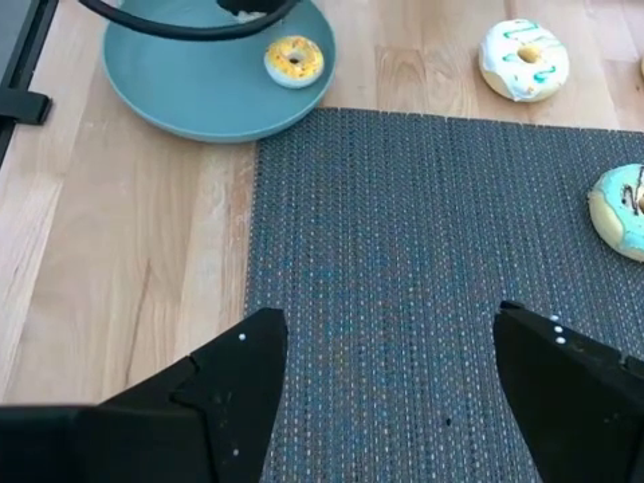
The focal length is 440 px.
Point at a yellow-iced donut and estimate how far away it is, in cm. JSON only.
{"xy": [294, 54], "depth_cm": 35.3}
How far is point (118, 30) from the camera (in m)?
0.339
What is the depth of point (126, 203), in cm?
30.9
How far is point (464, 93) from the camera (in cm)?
39.2
